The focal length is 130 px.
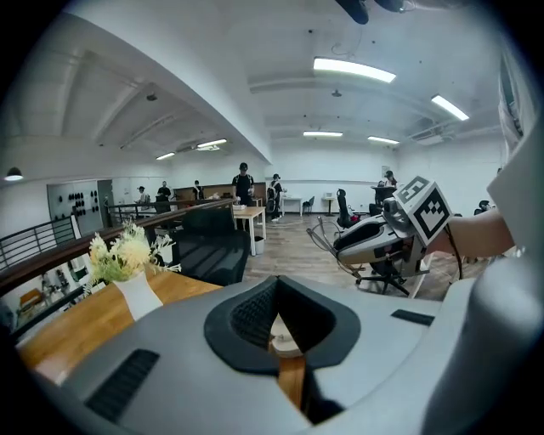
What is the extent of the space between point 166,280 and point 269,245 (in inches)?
86.03

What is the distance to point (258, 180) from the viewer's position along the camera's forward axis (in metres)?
5.296

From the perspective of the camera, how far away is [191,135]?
3.855 meters

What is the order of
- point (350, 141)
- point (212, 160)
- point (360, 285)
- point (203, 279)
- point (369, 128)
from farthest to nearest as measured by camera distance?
point (212, 160) → point (350, 141) → point (369, 128) → point (360, 285) → point (203, 279)

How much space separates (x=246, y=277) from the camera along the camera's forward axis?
1649 millimetres

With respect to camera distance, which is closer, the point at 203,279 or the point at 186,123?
the point at 203,279

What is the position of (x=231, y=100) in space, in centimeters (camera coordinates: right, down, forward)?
(-66.0, -179.9, 155.0)

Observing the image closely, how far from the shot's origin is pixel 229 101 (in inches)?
59.67

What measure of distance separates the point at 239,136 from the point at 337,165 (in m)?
4.301

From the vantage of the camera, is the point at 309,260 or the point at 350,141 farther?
the point at 350,141

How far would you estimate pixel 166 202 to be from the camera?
2247 millimetres

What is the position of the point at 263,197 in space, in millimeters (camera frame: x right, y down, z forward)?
(-433, -792, 5410)

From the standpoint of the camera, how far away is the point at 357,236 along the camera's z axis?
0.234m

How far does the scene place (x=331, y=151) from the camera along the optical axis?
4.721 metres

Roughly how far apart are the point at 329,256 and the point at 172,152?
6780 millimetres

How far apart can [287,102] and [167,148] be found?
17.603ft

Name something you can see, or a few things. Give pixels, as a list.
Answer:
- case (282,339)

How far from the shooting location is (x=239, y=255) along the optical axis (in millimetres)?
698
